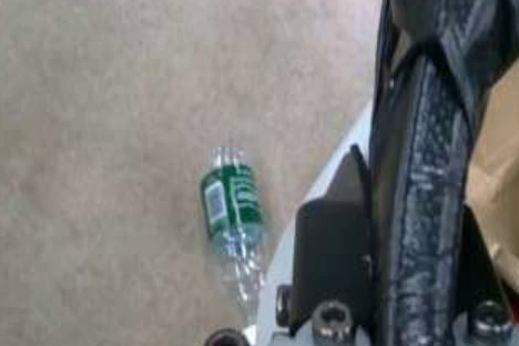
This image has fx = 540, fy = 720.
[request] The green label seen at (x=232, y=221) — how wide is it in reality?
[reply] 5.8 cm
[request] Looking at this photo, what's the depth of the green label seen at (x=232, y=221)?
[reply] 55.9 cm
